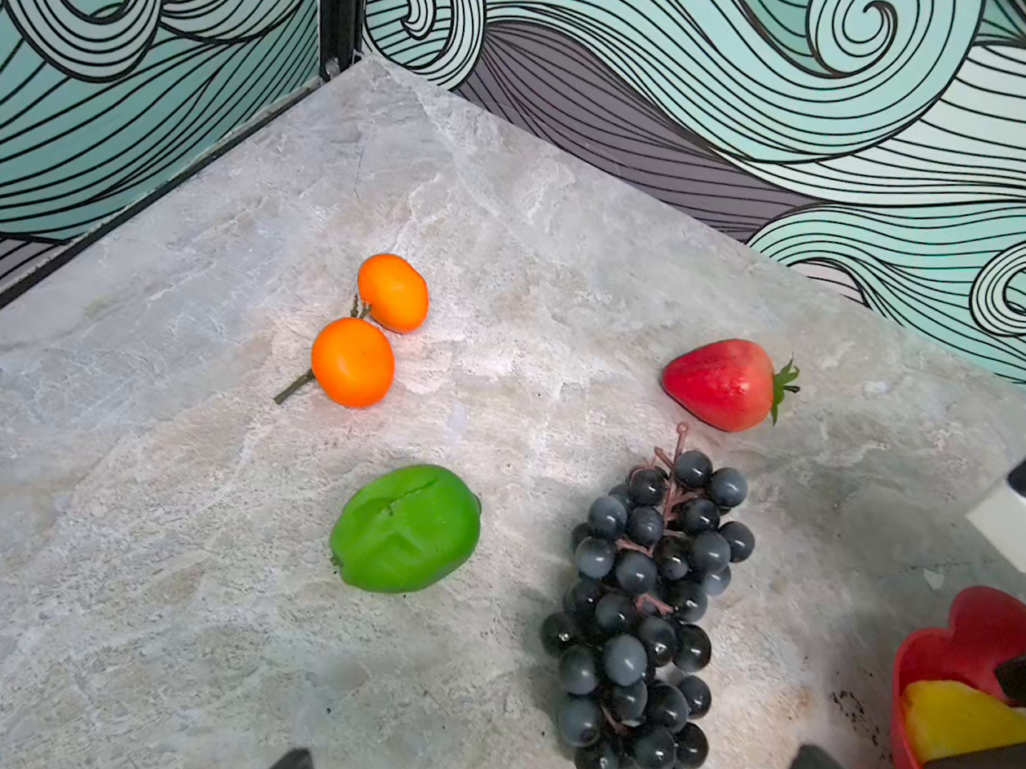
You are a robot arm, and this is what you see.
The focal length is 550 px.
gripper opening for the strawberry: 73mm
